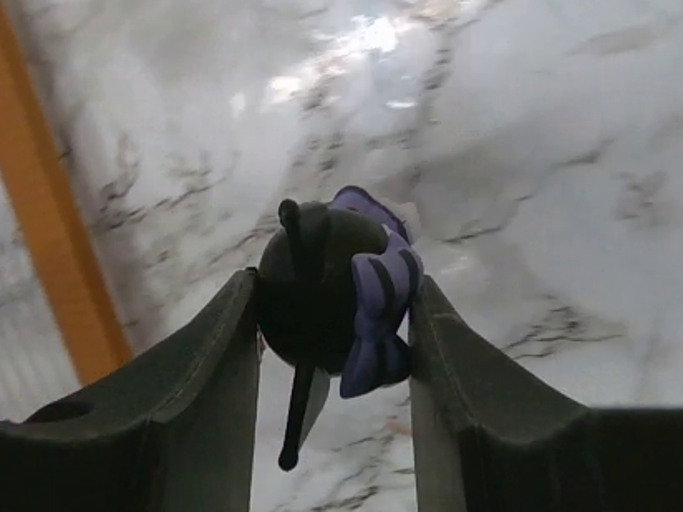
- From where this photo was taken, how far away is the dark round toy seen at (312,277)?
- 13.2 cm from the camera.
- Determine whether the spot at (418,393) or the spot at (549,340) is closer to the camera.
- The closer one is the spot at (418,393).
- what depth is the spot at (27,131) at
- That's 20.5 cm.
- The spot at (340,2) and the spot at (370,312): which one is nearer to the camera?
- The spot at (370,312).
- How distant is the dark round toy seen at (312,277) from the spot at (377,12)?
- Estimated: 8.5 cm.
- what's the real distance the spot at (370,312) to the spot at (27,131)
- Around 13.9 cm.
